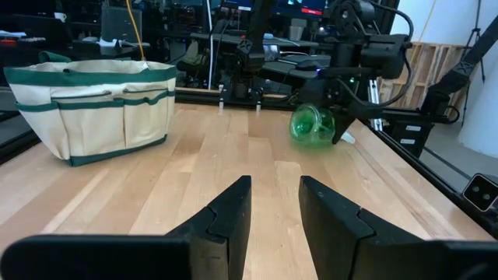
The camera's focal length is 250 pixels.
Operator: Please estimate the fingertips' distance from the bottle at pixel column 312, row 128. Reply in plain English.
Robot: Measured at the fingertips, my distance to the bottle at pixel column 312, row 128 is 44.3 cm.
